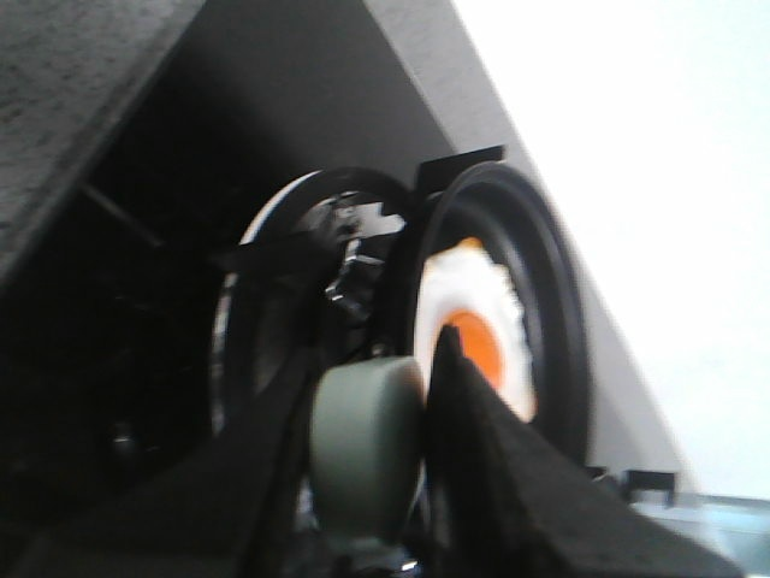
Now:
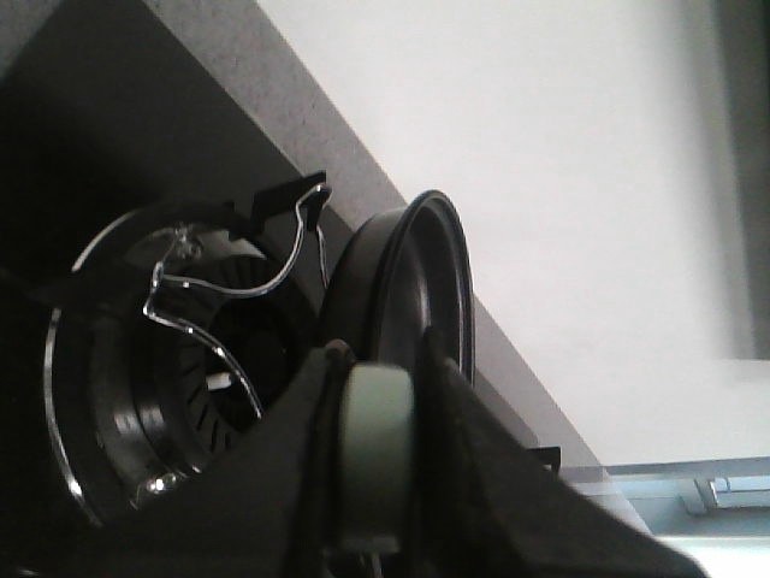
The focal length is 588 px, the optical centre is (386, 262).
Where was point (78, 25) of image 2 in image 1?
out of view
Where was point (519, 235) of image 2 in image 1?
[670, 239]
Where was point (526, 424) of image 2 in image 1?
[641, 443]
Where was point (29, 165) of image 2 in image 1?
[213, 119]
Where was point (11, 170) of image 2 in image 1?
[197, 122]
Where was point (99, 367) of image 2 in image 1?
[266, 340]
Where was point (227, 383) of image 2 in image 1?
hidden
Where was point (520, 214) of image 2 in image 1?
[677, 217]
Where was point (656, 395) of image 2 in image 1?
out of view
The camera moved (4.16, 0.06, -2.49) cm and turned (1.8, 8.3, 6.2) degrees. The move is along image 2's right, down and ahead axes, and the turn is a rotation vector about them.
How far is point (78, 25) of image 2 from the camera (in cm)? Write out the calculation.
Same point in image 1: out of view, so can't triangulate
Depth ≈ 28.4 cm
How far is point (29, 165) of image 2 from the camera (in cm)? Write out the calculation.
Same point in image 1: (213, 119)
Lens distortion: small
With the camera's turn undone = (213, 119) rotated by (-1.8, -8.3, -6.2) degrees = (103, 156)
Shift in x = 103 − 29 = 74 px
Pixels from centre = 103 − 386 = -283 px
Depth = (focal length × move right − pixels from centre × move ahead) ÷ shift = (588 × 4.16 − (-283) × (-2.49)) ÷ 74 = (2446.08 − 704.67) ÷ 74 = 1741.41 ÷ 74 = 23.5 cm
